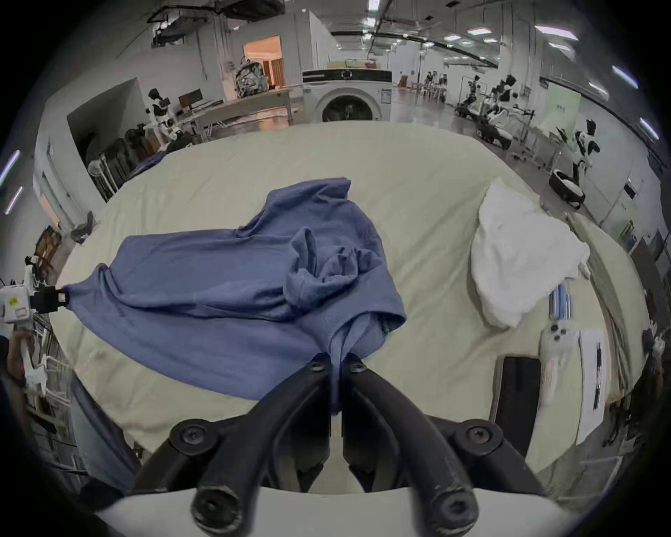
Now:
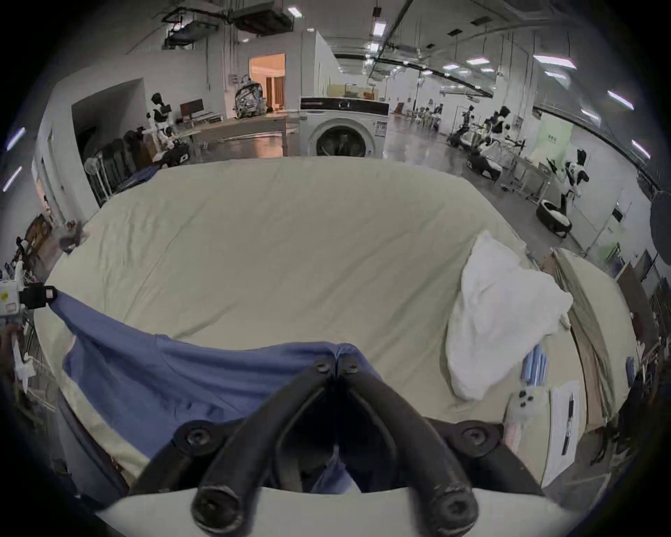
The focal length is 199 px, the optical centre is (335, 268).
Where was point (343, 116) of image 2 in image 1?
[346, 85]
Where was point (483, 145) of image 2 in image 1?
[492, 113]
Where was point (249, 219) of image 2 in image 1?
[261, 175]
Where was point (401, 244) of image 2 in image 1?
[415, 185]
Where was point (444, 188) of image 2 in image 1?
[454, 144]
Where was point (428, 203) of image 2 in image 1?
[439, 154]
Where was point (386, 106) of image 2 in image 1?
[389, 74]
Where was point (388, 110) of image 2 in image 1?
[392, 81]
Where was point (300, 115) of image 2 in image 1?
[303, 88]
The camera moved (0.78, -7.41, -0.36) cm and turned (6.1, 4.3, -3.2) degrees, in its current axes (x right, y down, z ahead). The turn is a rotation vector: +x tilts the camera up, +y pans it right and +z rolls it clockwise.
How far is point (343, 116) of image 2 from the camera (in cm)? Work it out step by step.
Match in image 1: (346, 85)
Lens distortion: too large to triangulate
Depth ≈ 103.1 cm
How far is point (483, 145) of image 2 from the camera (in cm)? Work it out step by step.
Match in image 1: (492, 113)
Lens distortion: too large to triangulate
Depth ≈ 270.7 cm
